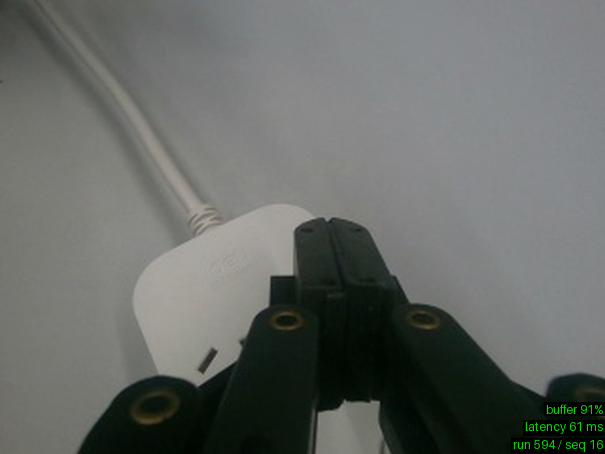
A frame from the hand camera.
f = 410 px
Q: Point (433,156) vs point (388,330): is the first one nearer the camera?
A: no
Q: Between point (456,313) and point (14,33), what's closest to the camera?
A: point (456,313)
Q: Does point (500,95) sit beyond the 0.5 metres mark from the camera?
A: no
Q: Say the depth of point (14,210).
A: approx. 0.173 metres
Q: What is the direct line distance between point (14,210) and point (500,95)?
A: approx. 0.245 metres
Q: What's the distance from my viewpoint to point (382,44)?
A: approx. 0.239 metres
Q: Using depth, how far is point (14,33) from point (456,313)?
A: approx. 0.276 metres
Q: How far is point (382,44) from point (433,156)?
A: approx. 0.083 metres
